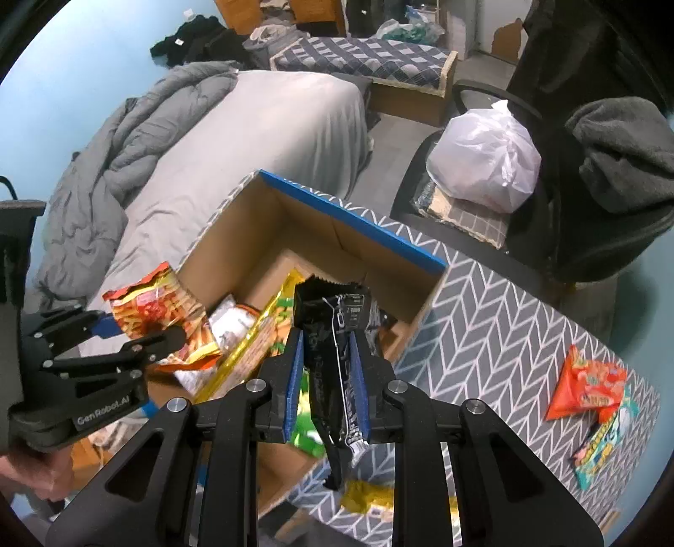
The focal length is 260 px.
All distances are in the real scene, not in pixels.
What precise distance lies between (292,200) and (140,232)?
878mm

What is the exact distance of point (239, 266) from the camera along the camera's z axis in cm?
32.4

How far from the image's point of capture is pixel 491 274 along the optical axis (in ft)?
0.912

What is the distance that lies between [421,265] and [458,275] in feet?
0.368

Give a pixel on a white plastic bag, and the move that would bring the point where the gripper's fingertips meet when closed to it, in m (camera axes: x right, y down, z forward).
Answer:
(484, 168), offset (0.311, -0.242, 0.287)

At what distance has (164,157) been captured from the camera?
958mm

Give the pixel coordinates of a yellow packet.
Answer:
[370,496]

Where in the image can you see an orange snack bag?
[585, 387]

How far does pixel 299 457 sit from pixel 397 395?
0.262 metres

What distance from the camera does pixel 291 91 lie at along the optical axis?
895 mm

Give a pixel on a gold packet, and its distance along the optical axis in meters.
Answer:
[253, 336], 0.265 meters

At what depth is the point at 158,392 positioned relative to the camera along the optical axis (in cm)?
24.8

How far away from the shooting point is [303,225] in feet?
1.091

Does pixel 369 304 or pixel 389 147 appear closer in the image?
pixel 369 304

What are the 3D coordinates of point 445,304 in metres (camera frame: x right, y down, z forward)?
(0.139, 0.038, 0.281)

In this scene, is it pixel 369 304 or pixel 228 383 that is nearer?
pixel 369 304

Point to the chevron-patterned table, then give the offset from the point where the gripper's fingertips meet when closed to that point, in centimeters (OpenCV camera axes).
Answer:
(506,320), offset (21.5, 2.1, 12.6)

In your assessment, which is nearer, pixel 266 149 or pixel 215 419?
pixel 215 419

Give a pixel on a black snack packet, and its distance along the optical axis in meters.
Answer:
(337, 336), 0.117 meters

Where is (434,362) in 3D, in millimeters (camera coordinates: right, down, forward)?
(121, 101, 262)

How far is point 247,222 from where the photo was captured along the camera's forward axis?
0.968 ft

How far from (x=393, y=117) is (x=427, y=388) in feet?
5.024

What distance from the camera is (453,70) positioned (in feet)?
3.285
